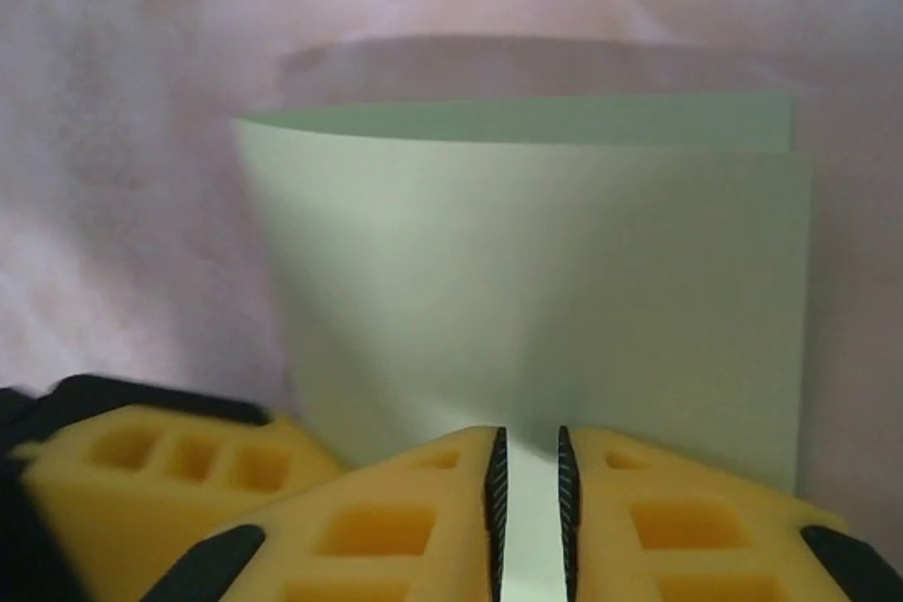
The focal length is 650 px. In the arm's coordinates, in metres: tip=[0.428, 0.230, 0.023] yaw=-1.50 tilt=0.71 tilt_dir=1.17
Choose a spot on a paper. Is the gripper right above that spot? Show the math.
Paper: at (572, 277)
Spot straight below the gripper: (561, 439)
Error right in the picture ≈ 0.003 m
Error up in the picture ≈ 0.026 m
Picture right, in the arm's axes = (cos(yaw), sin(yaw)) = (cos(-1.50), sin(-1.50)) = (0.071, -0.997)
Picture up, in the arm's axes = (-sin(yaw), cos(yaw)) = (0.997, 0.071)
Move = error right × picture right + error up × picture up = 0.003 × (0.071, -0.997) + 0.026 × (0.997, 0.071) = (0.026, -0.001) m
Goal = tip + move = (0.428, 0.230) + (0.026, -0.001) = (0.454, 0.229) m
Length of the move = √(0.026² + (-0.001)²) = 0.026 m
Lined up (within 0.02 m)? 0.026 ≥ 0.02, so no
